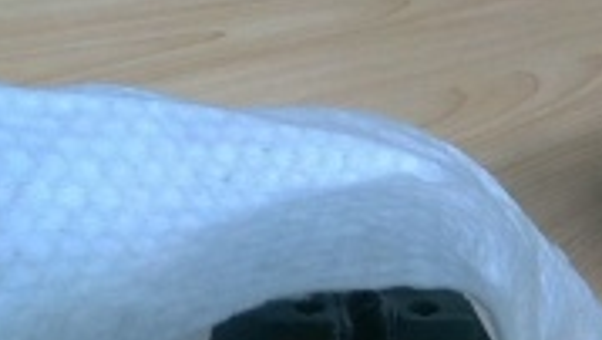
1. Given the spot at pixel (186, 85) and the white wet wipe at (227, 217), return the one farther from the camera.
spot at pixel (186, 85)
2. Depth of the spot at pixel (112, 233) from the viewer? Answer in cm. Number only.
9.0
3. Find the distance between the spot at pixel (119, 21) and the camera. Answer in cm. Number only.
27.2
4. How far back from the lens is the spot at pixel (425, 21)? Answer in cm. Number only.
32.7
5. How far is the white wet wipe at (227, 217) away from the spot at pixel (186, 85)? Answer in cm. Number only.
16.6
